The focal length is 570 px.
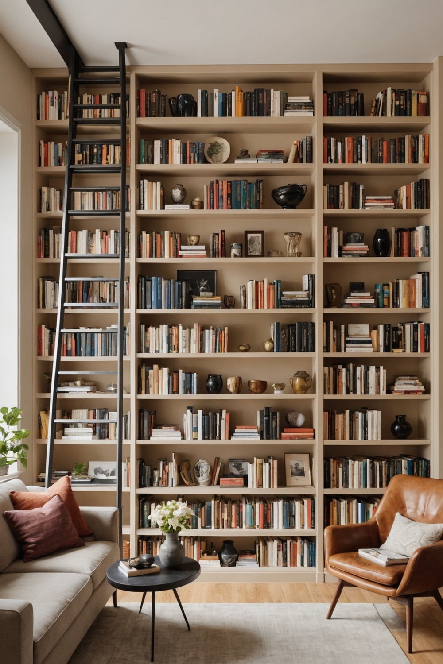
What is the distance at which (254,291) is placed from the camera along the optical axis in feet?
13.5

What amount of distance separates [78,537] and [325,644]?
1.46 meters

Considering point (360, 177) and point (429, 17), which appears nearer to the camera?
point (429, 17)

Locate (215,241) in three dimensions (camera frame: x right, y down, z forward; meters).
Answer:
(-0.05, -0.67, 4.19)

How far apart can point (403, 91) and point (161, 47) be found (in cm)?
176

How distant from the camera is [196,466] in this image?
13.6 feet

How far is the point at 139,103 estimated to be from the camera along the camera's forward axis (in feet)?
13.5

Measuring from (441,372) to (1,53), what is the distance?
3.60 meters

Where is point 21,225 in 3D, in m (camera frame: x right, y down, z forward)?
(-1.39, -0.74, 3.91)

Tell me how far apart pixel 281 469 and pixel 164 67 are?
308cm

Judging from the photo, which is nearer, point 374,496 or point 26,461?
point 26,461

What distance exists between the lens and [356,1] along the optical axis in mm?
3299

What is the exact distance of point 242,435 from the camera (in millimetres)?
4059

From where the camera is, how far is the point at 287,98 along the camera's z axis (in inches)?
162

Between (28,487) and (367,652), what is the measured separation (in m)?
2.12

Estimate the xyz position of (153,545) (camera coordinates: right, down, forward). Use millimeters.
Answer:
(-483, 1525, 4043)

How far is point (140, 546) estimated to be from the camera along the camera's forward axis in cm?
405

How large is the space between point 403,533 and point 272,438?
3.69 ft

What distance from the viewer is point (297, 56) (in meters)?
3.96

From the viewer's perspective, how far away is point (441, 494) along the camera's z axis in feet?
10.9
